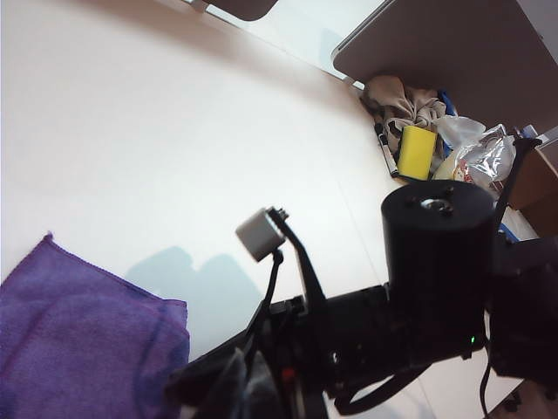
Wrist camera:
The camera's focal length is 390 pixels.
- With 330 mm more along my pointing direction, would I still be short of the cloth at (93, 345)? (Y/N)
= N
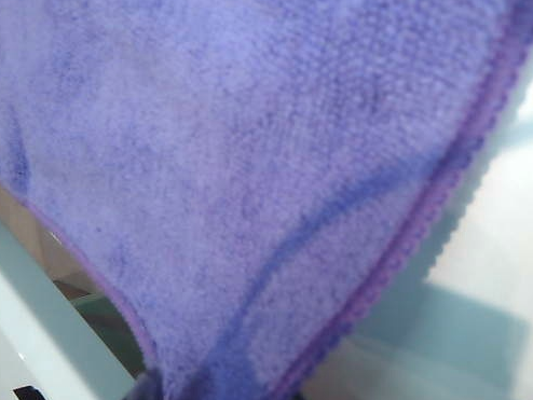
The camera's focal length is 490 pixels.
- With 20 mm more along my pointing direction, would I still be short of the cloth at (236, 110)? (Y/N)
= Y
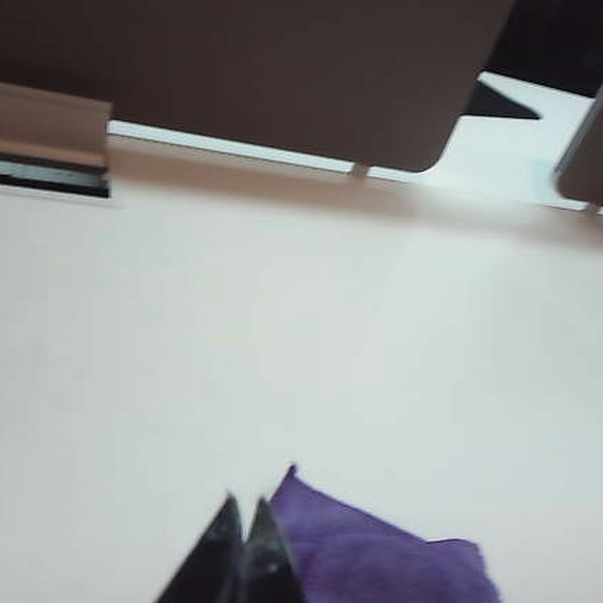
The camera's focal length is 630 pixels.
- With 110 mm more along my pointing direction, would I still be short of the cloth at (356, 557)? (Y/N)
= Y
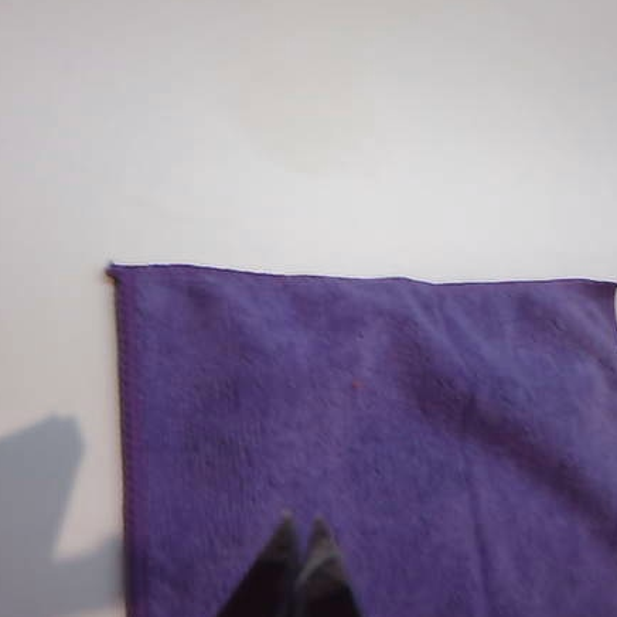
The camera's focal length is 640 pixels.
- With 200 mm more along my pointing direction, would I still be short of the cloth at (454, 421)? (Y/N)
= N
